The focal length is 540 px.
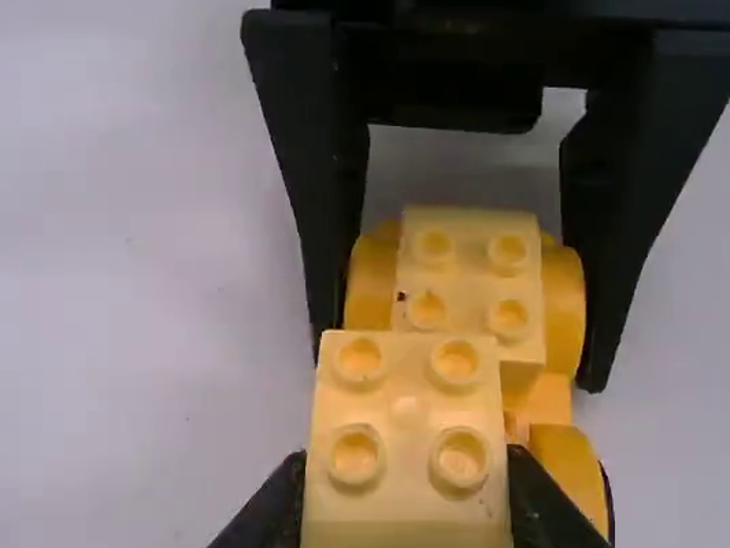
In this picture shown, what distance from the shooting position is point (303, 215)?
120 mm

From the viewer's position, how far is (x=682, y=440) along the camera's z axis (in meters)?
0.130

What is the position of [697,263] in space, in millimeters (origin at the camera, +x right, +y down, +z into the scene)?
(103, -3, 157)

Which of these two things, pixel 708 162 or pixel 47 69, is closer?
pixel 708 162

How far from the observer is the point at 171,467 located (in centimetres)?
13.6

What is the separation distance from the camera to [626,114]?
4.37 inches

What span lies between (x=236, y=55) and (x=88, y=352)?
13.2cm

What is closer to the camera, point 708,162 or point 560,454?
point 560,454

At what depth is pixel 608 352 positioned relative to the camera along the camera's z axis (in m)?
0.125

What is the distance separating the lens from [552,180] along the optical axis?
0.584 ft

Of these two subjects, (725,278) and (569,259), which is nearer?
(569,259)

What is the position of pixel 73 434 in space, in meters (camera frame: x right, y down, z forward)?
(-0.076, 0.042, 0.143)

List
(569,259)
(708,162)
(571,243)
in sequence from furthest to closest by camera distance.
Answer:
(708,162)
(571,243)
(569,259)

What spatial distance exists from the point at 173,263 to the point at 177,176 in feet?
0.120

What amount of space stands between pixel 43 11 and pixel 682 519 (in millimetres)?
306

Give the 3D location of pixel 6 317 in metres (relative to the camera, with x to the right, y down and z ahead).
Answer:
(-0.105, 0.013, 0.163)

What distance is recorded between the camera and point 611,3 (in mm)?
99

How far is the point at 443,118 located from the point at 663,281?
0.082m

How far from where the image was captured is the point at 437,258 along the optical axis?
4.52 inches

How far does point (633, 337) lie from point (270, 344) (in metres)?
0.103

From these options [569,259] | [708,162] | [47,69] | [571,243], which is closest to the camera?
[569,259]

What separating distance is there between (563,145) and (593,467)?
0.099 metres

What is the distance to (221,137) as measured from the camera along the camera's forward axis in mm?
198
